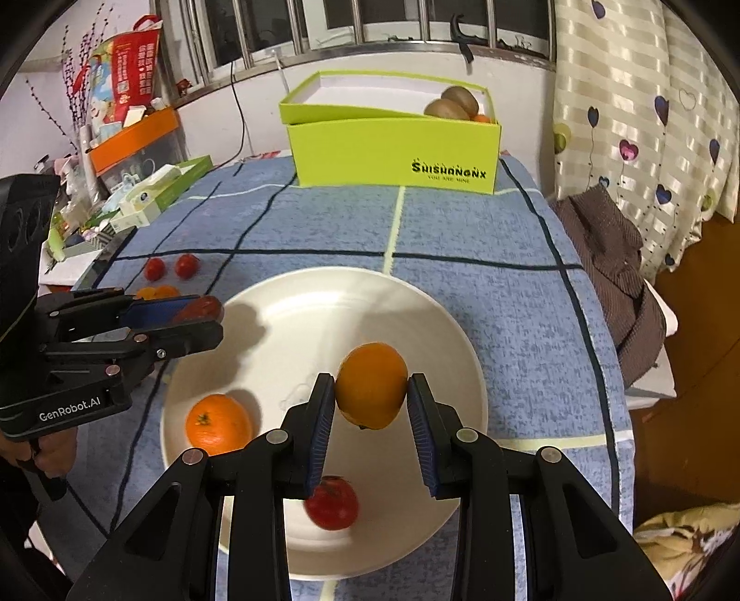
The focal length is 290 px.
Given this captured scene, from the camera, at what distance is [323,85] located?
36.1 centimetres

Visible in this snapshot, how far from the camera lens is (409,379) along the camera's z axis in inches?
4.67

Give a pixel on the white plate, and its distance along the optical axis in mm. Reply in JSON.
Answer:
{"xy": [453, 333], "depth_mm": 159}

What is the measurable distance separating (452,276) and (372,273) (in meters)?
0.073

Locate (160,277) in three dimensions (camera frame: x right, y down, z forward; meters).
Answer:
(-0.249, -0.039, 0.274)

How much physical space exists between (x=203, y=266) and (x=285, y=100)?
0.245 metres

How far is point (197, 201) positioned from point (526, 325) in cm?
51.0

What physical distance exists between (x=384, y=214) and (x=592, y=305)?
0.743ft

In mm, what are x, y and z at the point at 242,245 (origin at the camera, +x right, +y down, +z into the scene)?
(-139, -72, 287)

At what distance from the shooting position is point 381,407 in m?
0.111

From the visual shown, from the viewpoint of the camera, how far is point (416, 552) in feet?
0.338

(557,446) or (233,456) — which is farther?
(557,446)

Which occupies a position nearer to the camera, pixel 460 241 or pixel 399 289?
pixel 399 289

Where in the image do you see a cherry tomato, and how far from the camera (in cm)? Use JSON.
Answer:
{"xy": [332, 502], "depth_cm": 10.7}

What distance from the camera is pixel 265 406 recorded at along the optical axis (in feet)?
0.534

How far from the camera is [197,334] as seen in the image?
0.128 metres

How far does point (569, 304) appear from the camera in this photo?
188 mm

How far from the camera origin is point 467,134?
0.267 m

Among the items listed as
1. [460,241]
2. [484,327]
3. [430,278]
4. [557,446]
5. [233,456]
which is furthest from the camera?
[460,241]

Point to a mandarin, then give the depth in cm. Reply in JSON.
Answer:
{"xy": [218, 423], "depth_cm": 12.7}
